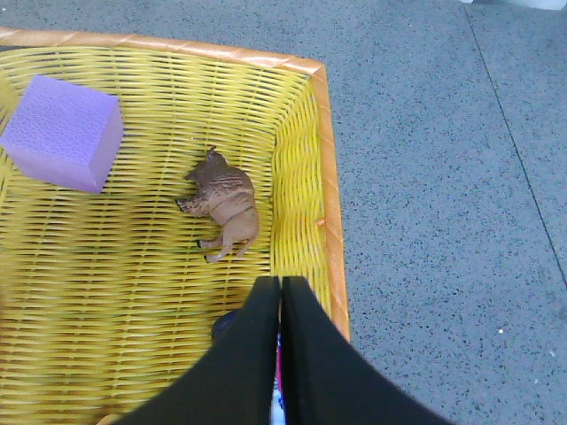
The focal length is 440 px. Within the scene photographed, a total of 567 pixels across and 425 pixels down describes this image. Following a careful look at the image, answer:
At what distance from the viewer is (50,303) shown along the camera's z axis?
319mm

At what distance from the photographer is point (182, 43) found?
36.4 cm

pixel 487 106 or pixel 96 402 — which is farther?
pixel 487 106

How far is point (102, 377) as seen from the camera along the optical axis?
0.998 feet

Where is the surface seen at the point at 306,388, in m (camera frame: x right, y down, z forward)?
(0.004, 0.028, 0.065)

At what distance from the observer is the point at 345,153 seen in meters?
0.424

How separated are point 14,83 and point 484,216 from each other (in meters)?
0.426

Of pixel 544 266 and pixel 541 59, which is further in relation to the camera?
pixel 541 59

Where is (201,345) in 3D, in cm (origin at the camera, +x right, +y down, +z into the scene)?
(-5.8, 10.6, 32.4)

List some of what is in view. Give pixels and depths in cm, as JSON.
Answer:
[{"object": "toy animal", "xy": [221, 204], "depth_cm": 34.7}, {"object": "cube", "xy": [63, 134], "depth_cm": 31.1}]

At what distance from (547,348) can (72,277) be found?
391mm

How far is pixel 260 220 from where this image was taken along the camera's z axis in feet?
1.212

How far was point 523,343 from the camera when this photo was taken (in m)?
0.372

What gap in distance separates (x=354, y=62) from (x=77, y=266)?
34.1 cm

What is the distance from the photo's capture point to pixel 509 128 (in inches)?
18.60

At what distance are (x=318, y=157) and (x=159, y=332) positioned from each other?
7.11 inches

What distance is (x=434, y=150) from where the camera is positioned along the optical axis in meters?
0.444

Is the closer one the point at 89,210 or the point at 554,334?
the point at 89,210
